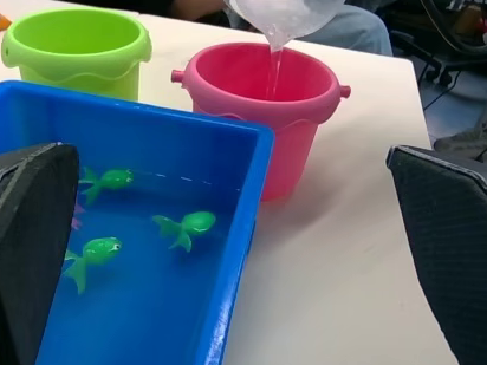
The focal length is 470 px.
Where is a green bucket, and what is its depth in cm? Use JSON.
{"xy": [73, 60], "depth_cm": 33.4}
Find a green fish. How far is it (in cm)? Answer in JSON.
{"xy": [194, 225], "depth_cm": 29.9}
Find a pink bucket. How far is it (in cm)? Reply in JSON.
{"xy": [226, 77], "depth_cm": 37.9}
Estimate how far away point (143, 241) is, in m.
0.29
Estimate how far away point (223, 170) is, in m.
0.31
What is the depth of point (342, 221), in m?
0.35
